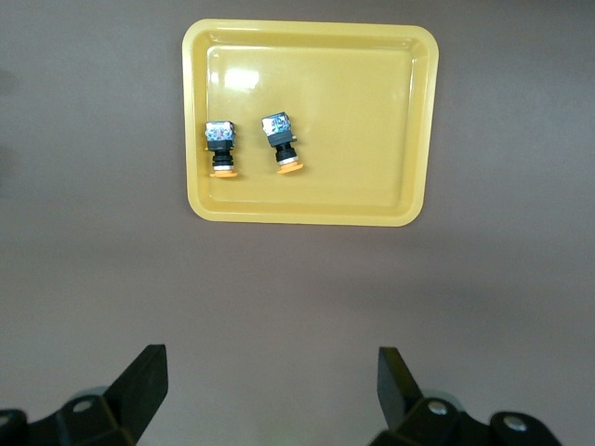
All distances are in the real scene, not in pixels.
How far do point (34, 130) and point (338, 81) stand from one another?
1.442ft

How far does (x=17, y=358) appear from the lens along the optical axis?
0.60 m

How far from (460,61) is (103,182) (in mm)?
537

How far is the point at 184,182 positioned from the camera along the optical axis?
52.9 centimetres

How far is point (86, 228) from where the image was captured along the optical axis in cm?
54.4

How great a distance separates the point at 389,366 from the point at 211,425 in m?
0.61

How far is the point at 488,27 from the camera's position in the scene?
1.571 ft

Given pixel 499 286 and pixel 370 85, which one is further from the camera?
pixel 499 286

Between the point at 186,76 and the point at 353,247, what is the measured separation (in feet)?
1.10

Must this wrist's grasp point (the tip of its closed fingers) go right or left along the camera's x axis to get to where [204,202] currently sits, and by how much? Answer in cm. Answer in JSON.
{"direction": "left", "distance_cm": 12.7}

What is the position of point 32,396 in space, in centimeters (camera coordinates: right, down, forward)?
(-46.0, 29.5, 61.3)

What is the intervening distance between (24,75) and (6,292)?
13.17 inches

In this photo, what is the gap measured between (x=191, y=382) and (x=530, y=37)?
0.73 metres

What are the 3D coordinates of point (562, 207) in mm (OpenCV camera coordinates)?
(394, -25, 534)

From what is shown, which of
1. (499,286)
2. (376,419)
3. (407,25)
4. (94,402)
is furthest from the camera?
(376,419)

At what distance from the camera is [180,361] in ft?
1.95

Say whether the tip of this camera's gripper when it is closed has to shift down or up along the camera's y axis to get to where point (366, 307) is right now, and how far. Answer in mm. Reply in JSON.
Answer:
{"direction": "down", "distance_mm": 71}

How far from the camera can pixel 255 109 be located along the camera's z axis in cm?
50.5

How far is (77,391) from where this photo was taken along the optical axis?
0.61m

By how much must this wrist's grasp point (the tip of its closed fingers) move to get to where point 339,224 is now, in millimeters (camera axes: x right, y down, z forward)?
(68, -60, 356)

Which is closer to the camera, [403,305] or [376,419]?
[403,305]

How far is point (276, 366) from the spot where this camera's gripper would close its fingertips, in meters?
0.47

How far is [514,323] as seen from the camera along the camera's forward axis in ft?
1.89

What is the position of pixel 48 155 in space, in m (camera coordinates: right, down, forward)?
(-0.366, -0.100, 0.520)

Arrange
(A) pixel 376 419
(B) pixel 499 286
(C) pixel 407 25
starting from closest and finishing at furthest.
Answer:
1. (C) pixel 407 25
2. (B) pixel 499 286
3. (A) pixel 376 419

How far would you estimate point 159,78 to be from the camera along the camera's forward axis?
0.50 metres

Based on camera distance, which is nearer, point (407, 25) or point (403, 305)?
point (407, 25)
